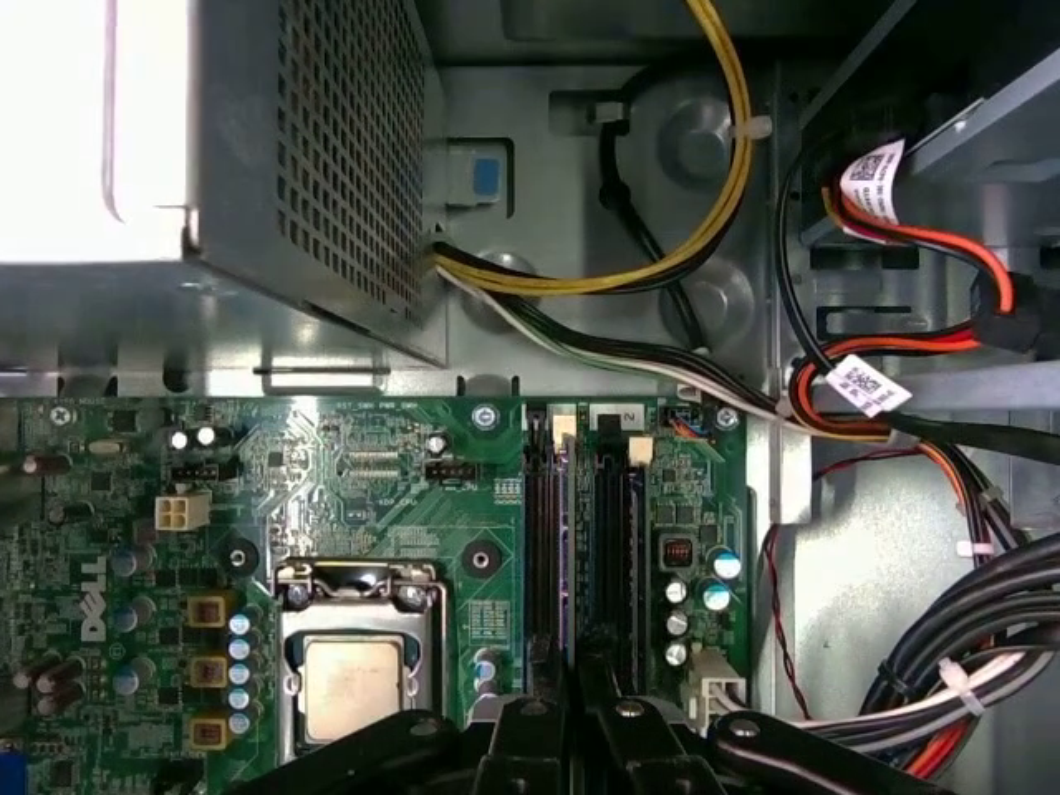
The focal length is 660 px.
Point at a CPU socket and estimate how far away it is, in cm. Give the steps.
Pixel: (361, 658)
Opposite edges: (278, 660), (445, 657)
Span in the image = √((445 − 278)² + (660 − 657)²) = 167 px
True span ≈ 5.0 cm
Distance = focal length × true span ÷ span in the image = 660 × 5.0 ÷ 167 = 19.8 cm
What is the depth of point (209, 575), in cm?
20.0
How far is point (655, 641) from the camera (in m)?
0.19
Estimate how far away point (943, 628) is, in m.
0.15
